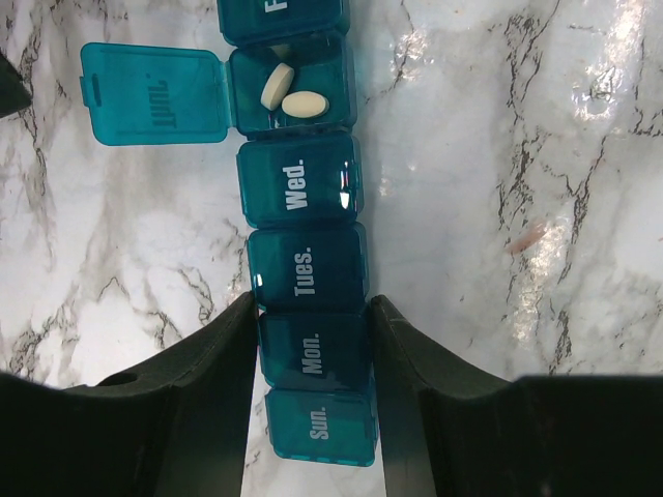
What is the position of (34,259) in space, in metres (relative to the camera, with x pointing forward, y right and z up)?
(0.193, -0.144, -0.003)

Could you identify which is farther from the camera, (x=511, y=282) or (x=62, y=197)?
(x=62, y=197)

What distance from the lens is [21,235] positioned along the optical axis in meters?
0.19

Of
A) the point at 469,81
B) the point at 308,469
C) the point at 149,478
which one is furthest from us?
the point at 308,469

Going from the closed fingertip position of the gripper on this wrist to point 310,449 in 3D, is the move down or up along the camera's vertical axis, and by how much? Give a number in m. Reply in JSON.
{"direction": "down", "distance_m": 0.053}

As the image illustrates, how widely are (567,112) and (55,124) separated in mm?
202

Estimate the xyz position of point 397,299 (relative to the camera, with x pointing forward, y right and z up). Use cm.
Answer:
(15.1, 2.3, -1.7)

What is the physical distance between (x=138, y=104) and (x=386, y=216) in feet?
0.28

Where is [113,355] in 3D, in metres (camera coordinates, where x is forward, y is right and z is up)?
(0.192, -0.105, -0.049)

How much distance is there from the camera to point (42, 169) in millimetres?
182

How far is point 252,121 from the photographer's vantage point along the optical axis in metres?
0.13

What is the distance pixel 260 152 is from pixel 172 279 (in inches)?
3.08

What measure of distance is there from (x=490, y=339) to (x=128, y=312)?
0.510 ft

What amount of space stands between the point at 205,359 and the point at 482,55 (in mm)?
122

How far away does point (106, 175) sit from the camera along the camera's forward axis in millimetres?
174

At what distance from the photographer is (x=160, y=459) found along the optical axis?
0.210 ft

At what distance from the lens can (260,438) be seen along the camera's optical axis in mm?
179

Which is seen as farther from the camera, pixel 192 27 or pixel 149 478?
pixel 192 27

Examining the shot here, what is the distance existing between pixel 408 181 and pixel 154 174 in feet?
0.34

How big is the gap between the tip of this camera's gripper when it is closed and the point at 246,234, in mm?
41

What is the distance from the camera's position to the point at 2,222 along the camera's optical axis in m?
0.19

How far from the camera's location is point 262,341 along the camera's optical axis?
5.54 inches

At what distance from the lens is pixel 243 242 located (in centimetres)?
16.3

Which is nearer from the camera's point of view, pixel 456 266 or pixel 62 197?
pixel 456 266

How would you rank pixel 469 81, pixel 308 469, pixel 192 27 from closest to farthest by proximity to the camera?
1. pixel 469 81
2. pixel 192 27
3. pixel 308 469

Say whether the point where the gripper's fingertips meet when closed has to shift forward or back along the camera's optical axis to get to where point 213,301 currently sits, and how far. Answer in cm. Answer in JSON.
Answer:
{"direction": "forward", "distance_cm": 2.3}

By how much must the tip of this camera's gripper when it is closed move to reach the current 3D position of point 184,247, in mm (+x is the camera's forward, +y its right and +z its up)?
(21, -57, 21)
